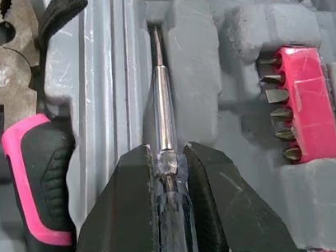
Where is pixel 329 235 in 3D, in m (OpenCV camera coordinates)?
(0.053, 0.036, 0.112)

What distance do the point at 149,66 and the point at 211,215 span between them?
2.67 inches

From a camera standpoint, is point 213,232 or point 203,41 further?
point 203,41

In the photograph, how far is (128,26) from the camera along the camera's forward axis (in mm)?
122

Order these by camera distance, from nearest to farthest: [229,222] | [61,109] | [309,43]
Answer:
[229,222] < [61,109] < [309,43]

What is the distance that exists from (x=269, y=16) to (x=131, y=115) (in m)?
0.072

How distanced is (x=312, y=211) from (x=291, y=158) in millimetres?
19

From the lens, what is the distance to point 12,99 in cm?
10.4

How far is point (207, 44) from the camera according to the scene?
12.6 centimetres

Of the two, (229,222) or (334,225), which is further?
(334,225)

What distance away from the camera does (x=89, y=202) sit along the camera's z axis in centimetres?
9.8

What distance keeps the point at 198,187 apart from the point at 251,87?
0.203ft

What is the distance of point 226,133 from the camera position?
125 mm

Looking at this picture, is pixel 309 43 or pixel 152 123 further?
pixel 309 43

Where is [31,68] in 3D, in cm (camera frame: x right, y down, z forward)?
(-4.7, -2.0, 11.0)

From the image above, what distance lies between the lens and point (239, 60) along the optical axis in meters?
0.131

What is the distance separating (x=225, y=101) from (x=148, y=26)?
4.2 cm

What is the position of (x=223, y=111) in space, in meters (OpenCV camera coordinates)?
(0.021, -0.006, 0.127)

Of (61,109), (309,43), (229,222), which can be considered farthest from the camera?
(309,43)

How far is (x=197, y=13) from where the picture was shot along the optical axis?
0.429ft

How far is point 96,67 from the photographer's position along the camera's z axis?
0.367 ft

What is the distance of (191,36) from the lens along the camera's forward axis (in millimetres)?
127
